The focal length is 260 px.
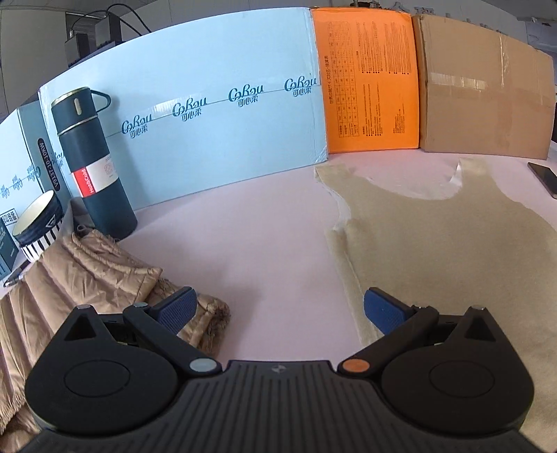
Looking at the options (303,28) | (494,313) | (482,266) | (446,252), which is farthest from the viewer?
(303,28)

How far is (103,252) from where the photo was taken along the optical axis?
8.95 inches

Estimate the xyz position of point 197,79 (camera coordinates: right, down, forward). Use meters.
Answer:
(-0.119, -0.217, 0.325)

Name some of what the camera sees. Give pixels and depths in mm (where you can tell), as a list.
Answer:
- striped cup (38,227)
- folded tan puffer jacket (80,275): 193 mm
- dark thermos (92,167): 273 mm

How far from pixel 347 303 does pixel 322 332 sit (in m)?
0.032

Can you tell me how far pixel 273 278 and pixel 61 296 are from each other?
0.210 metres

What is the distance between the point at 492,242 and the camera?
0.203 metres

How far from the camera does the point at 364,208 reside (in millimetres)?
298

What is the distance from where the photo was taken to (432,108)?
0.389 m

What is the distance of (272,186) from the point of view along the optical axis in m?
0.393

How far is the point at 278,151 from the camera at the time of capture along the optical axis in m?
0.418

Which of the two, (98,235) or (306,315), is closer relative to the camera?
(306,315)

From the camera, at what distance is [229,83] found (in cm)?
34.1

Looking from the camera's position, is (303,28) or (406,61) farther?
(406,61)

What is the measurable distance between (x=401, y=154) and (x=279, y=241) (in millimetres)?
332

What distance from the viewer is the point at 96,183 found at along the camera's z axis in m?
0.283

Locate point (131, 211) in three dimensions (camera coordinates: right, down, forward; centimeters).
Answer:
(-22.1, -2.5, 34.8)

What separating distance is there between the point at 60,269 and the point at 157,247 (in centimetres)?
12.8
